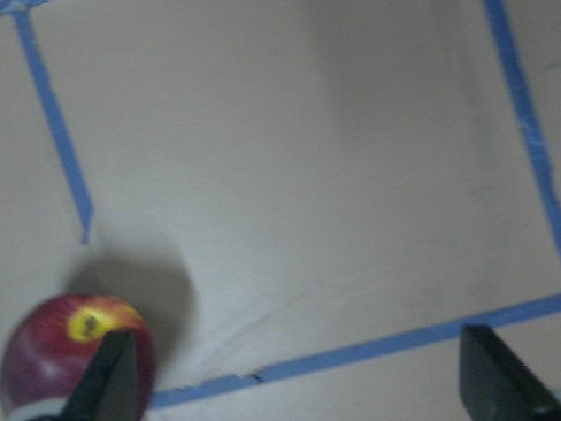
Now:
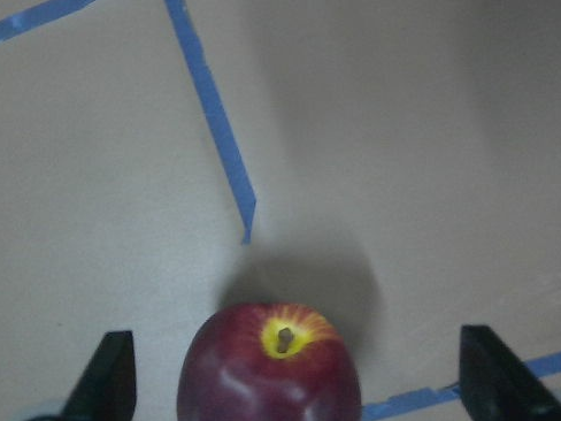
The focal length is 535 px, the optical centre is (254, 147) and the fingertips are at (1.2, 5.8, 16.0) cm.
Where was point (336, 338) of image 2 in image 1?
[135, 327]
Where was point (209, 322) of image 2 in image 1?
[33, 311]
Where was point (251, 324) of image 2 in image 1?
[61, 311]
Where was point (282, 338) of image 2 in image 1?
[86, 323]
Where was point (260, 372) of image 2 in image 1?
[63, 351]
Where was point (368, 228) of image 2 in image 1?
[186, 234]
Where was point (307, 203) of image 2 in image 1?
[135, 211]
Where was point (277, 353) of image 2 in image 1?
[80, 336]
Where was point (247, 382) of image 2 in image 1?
[47, 360]
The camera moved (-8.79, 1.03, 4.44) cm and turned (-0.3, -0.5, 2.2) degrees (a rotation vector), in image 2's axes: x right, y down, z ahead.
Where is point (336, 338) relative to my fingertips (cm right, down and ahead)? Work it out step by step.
In image 1: (135, 327)
Lens distortion: small
Without the rotation = (135, 327) rotated by (0.3, 0.5, -2.2) degrees = (147, 328)
Parallax in x = 147 - 336 = -189 px
Pixels from centre = 147 - 254 = -107 px
Depth = (focal length * move right - pixels from centre * move ahead) / parallax = (535 * (-8.79) - (-107) * 4.44) / (-189) = (-4702.65 - (-475.08)) / (-189) = -4227.57 / (-189) = 22.4 cm
Right of the camera = (x - centre x) * depth / focal length = (336 - 254) * 22.4 / 535 = 3.4 cm
Down from the camera = (y - centre y) * depth / focal length = (338 - 147) * 22.4 / 535 = 8.0 cm
From the fingertips = (right, down, depth) - fingertips = (3.4, 8.0, 22.4) - (1.2, 5.8, 16.0) = (2.2, 2.2, 6.4) cm
Between the fingers? no
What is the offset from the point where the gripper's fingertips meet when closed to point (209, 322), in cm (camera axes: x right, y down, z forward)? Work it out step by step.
In image 1: (33, 311)
Lens distortion: small
Without the rotation = (33, 311) rotated by (0.3, 0.5, -2.2) degrees = (45, 316)
Parallax in x = 45 - 209 = -164 px
Pixels from centre = 45 - 254 = -209 px
Depth = (focal length * move right - pixels from centre * move ahead) / parallax = (535 * (-8.79) - (-209) * 4.44) / (-164) = (-4702.65 - (-927.96)) / (-164) = -3774.69 / (-164) = 23.0 cm
Right of the camera = (x - centre x) * depth / focal length = (209 - 254) * 23.0 / 535 = -1.9 cm
Down from the camera = (y - centre y) * depth / focal length = (322 - 147) * 23.0 / 535 = 7.5 cm
From the fingertips = (right, down, depth) - fingertips = (-1.9, 7.5, 23.0) - (1.2, 5.8, 16.0) = (-3.1, 1.7, 7.0) cm
Between the fingers? no
